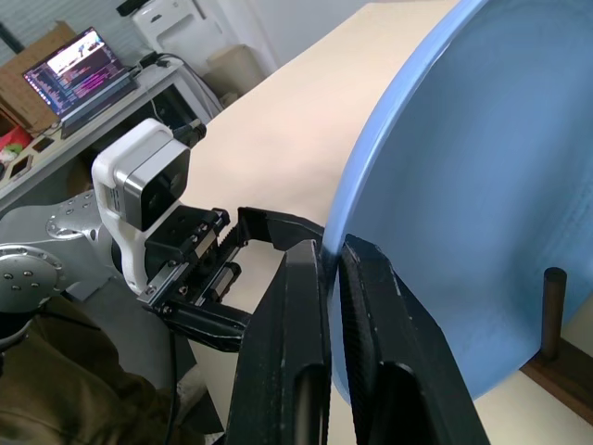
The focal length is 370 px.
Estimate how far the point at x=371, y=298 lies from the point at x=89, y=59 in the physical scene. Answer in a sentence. The direct distance between the point at x=89, y=59 and the point at x=371, y=298 works out to 1711 mm.
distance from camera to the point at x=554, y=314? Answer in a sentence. The point at x=554, y=314 has a depth from the camera of 155 mm.
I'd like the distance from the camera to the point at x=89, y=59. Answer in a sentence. The picture puts the point at x=89, y=59 at a depth of 1426 mm.
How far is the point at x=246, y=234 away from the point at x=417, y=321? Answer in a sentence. Taking depth into account, the point at x=246, y=234 and the point at x=417, y=321 are 190 mm apart.
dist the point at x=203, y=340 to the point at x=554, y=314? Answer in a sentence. In the real scene, the point at x=203, y=340 and the point at x=554, y=314 are separated by 168 mm, point to point.
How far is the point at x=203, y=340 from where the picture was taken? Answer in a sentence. From the viewpoint of this photo, the point at x=203, y=340 is 197 mm away.
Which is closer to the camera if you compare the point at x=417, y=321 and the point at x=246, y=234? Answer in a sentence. Between the point at x=417, y=321 and the point at x=246, y=234, the one closer to the camera is the point at x=417, y=321.
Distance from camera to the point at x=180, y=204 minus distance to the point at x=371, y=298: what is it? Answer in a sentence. Measured from the camera, the point at x=180, y=204 sits behind the point at x=371, y=298 by 166 mm.
